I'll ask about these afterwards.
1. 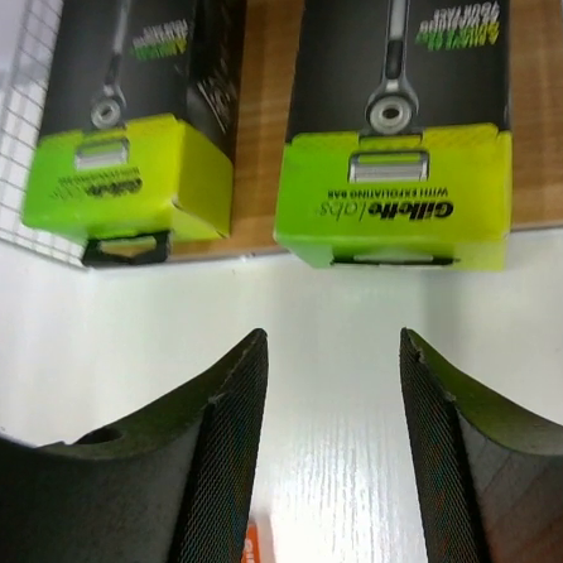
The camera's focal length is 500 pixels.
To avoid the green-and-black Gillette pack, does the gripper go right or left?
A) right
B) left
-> B
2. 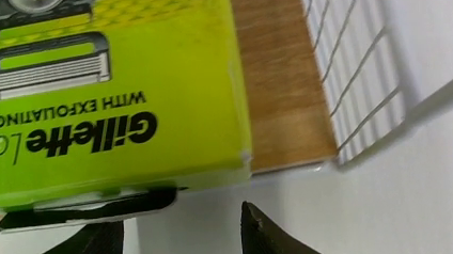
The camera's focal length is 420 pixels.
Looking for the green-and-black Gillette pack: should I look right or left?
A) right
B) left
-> B
